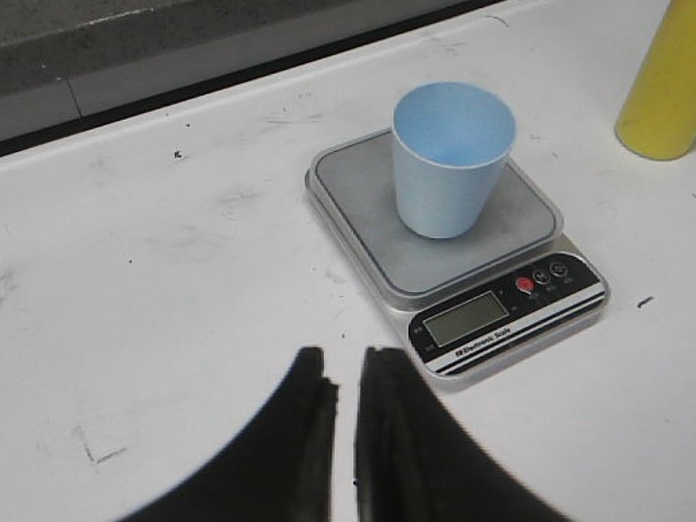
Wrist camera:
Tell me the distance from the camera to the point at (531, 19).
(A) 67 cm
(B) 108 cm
A
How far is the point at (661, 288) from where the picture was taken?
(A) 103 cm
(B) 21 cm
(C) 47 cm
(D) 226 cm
C
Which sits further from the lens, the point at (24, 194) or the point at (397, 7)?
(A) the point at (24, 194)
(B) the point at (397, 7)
B
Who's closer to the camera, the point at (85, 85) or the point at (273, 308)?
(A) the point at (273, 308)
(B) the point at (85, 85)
A
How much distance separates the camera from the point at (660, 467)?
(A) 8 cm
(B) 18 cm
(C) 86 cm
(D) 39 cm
D
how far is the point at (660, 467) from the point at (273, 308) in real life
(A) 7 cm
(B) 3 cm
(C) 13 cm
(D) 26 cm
D
